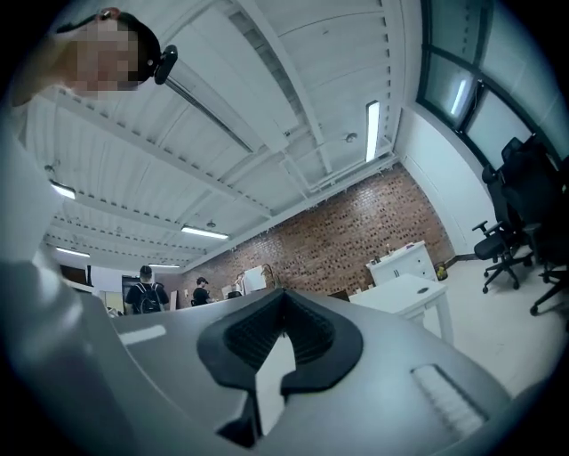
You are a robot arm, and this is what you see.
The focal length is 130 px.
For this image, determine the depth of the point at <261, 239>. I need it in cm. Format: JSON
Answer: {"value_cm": 351}
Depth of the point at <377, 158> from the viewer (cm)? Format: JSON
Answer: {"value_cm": 254}
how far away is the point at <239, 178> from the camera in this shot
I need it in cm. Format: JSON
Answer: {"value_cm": 227}
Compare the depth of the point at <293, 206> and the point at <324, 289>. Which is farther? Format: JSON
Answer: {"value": "point at <293, 206>"}
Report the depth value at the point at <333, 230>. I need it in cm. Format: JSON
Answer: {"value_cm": 273}
